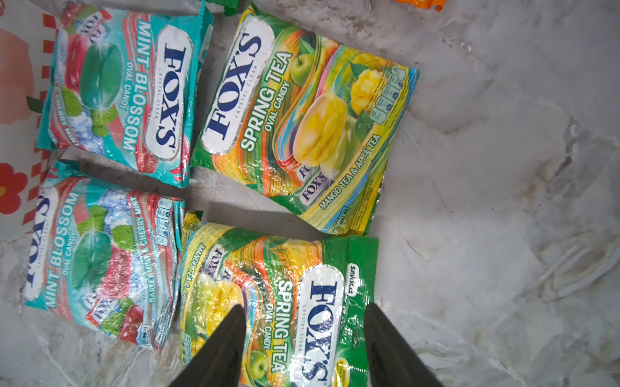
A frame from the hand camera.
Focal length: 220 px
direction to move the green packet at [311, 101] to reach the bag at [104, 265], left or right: left
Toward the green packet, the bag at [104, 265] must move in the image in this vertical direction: up.
